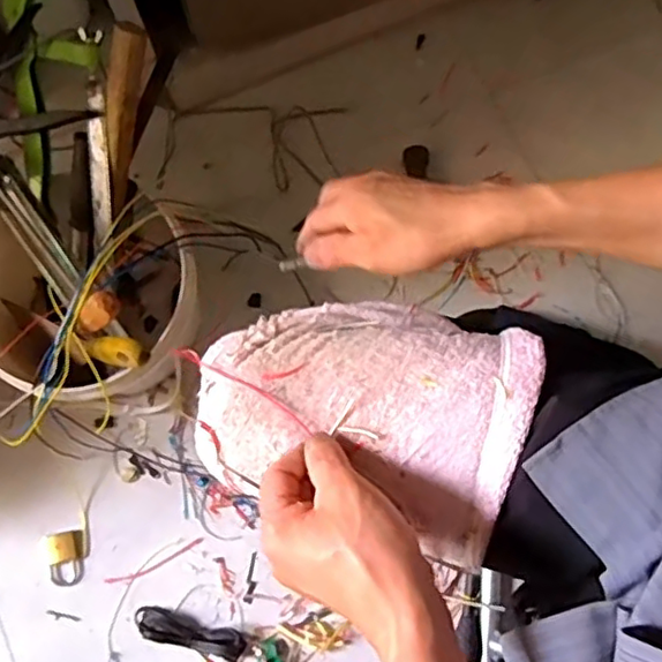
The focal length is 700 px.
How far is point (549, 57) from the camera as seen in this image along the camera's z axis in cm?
89.9

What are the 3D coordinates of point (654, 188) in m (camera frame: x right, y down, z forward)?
(0.188, -0.083, 0.406)

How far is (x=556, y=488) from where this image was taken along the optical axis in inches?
16.06

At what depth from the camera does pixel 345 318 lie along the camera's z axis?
51.4cm

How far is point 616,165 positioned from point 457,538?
625 mm

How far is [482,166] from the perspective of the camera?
89.5 cm

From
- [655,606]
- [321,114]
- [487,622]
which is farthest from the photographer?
[321,114]

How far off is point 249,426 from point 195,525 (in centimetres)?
37.5

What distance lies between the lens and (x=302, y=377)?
470 millimetres

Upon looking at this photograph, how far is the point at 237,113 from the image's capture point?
0.903 m

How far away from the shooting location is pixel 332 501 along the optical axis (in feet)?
1.268

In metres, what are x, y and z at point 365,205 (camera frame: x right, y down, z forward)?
(0.023, -0.084, 0.466)

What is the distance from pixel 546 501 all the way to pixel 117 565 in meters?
0.557

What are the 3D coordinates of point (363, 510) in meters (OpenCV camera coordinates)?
(0.018, 0.096, 0.375)

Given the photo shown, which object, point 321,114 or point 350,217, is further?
point 321,114

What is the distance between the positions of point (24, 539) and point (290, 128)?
0.581m

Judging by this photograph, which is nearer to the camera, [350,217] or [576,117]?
[350,217]

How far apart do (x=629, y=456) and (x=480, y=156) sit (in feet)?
1.895

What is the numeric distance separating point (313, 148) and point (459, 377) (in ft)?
1.697

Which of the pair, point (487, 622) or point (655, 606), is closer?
point (655, 606)

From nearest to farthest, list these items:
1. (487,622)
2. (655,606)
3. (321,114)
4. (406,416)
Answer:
(655,606), (406,416), (487,622), (321,114)

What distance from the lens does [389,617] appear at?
356 millimetres

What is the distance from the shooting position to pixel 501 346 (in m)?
0.474
